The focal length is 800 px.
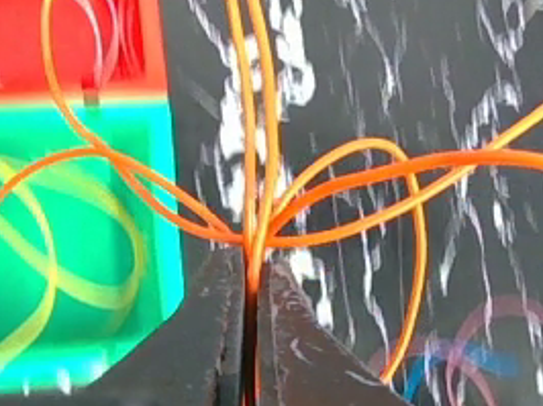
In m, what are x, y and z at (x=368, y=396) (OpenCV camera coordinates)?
(0.010, 0.020, 0.083)

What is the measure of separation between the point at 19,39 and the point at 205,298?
0.35 m

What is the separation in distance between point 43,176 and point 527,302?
11.72 inches

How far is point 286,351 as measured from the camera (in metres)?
0.10

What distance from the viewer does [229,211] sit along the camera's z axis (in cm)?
44.8

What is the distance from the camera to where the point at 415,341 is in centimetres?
46.8

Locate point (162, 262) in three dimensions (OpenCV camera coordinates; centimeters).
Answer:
(-4.8, 2.6, 35.3)

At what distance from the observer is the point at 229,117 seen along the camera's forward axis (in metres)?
0.46

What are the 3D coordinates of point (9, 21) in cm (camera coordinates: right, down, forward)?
(-14.2, -9.8, 42.6)

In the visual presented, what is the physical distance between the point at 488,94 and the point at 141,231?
0.25 m

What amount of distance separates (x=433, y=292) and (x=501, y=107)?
131 millimetres

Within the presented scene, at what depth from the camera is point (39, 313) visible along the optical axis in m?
0.39

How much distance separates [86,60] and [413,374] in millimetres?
257

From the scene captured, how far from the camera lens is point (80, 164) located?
0.42 m

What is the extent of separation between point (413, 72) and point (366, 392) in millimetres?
432

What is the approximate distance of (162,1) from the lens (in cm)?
45.7

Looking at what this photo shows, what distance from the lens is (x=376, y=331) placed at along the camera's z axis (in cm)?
46.2

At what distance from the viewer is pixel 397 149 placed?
0.47 meters
